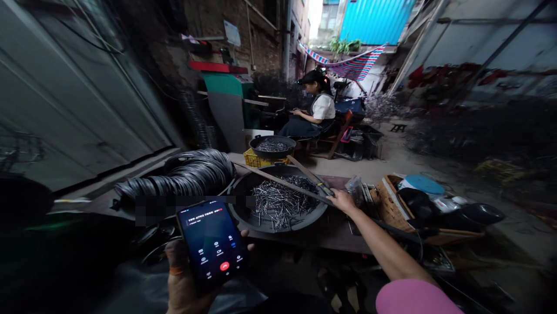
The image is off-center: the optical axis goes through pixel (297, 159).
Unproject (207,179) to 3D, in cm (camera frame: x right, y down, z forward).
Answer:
(-35.5, 10.4, 54.4)

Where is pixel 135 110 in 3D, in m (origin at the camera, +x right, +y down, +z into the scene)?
(-1.285, -0.517, 1.093)

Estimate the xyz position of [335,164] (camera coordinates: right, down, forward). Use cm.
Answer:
(47.2, 8.6, 170.3)

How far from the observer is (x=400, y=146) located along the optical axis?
7.543 feet

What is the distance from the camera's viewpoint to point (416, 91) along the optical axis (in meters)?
3.94

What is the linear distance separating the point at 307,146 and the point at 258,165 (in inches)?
25.29

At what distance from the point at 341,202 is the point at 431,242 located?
388mm

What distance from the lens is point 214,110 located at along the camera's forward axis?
139.7 centimetres

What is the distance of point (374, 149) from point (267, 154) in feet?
4.70

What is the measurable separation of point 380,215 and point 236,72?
168.2 cm

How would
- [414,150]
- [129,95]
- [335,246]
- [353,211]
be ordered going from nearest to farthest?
[353,211]
[335,246]
[129,95]
[414,150]

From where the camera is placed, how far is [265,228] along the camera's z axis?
0.50 metres

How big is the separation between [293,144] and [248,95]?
0.76m

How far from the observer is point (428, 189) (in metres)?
0.52

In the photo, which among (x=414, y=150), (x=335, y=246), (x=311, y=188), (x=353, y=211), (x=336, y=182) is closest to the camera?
(x=353, y=211)

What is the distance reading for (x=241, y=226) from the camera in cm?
45.6

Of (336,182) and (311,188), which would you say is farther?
(336,182)

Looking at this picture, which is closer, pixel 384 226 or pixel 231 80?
pixel 384 226

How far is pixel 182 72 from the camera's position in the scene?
4.923 feet

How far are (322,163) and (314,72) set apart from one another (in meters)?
1.18

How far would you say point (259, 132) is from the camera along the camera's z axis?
5.165 feet

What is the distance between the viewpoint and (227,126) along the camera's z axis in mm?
1476

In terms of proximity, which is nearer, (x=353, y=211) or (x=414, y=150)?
(x=353, y=211)
